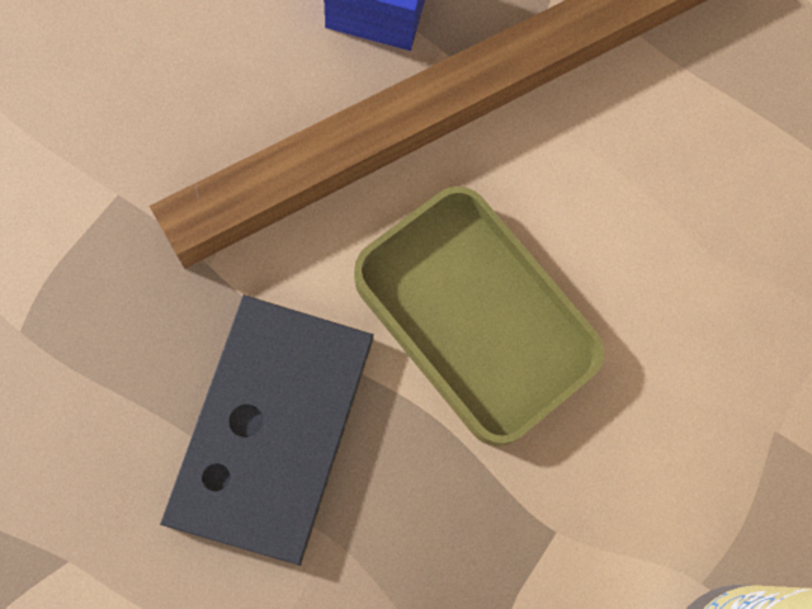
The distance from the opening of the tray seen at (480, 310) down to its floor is 0.8 centimetres.
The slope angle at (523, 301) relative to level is 0°.
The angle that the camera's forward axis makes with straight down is 14°.
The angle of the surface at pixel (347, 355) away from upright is 90°.
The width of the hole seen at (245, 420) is 1.0 centimetres.
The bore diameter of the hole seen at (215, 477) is 0.8 centimetres.
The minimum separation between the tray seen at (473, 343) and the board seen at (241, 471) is 0.5 centimetres.
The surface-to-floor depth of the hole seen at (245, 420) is 0.4 centimetres.
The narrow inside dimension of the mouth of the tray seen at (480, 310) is 4.5 centimetres.
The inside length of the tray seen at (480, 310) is 7.1 centimetres.
